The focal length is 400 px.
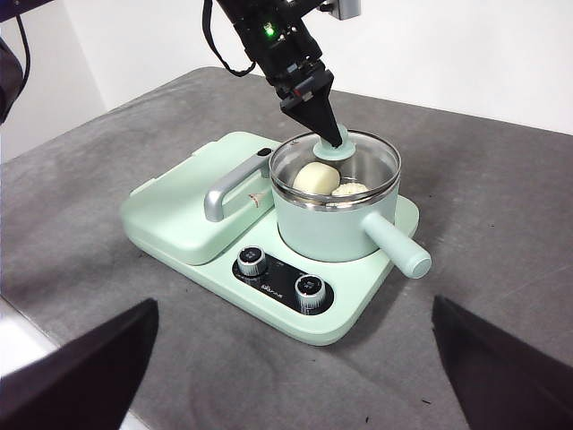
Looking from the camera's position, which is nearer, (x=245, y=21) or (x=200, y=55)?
(x=245, y=21)

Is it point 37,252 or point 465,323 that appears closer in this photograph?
point 465,323

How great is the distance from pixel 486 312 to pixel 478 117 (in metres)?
0.48

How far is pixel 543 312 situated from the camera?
0.47 metres

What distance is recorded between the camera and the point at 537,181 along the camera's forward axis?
0.64 meters

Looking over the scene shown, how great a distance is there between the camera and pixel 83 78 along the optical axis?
156.0 centimetres

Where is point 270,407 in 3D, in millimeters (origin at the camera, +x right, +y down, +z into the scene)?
(-23, 197, 413)

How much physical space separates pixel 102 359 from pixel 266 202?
1.513 feet

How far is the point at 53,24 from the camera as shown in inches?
55.32

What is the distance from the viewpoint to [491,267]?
1.711 feet

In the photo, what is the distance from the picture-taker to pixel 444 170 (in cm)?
68.8

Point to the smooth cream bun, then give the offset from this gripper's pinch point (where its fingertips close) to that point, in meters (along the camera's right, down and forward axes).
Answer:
[315, 177], offset (0.026, -0.074, 0.372)

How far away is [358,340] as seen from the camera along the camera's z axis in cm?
46.0

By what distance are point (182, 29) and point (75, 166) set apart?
57.9cm

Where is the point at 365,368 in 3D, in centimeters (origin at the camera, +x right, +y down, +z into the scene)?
(7.7, 16.6, 43.5)

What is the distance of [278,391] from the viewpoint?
424 millimetres

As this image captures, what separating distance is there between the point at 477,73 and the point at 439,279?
18.38 inches

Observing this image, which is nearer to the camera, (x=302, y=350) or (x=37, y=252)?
(x=302, y=350)
